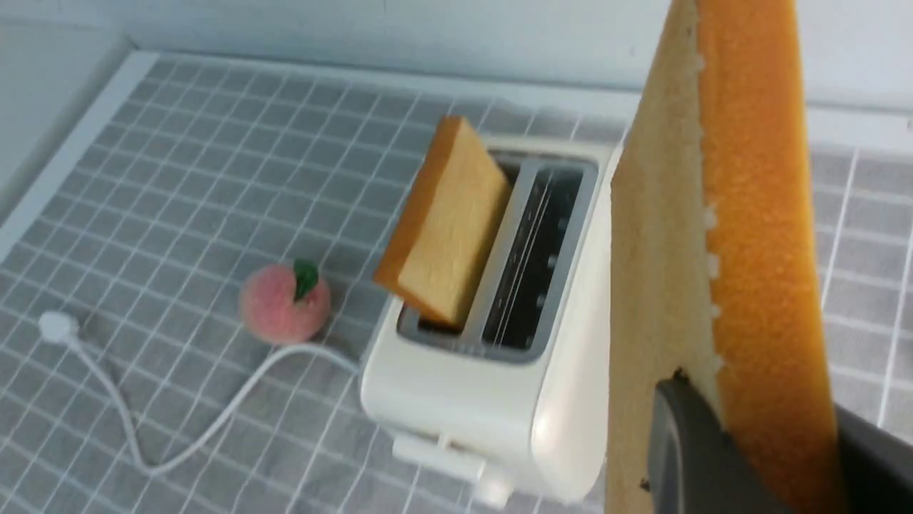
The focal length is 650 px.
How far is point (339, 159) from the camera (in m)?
0.701
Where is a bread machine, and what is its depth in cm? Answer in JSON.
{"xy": [486, 395], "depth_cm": 34.5}
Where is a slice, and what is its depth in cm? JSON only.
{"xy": [436, 255], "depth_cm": 35.5}
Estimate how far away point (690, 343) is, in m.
0.106
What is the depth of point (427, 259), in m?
0.350
